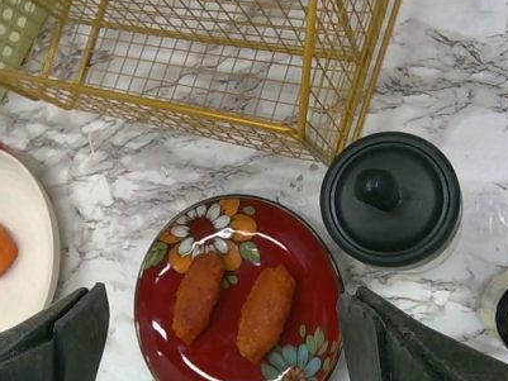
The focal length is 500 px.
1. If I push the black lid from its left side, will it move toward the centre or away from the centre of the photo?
Away from the centre.
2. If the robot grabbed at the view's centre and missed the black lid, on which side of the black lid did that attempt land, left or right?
Left.
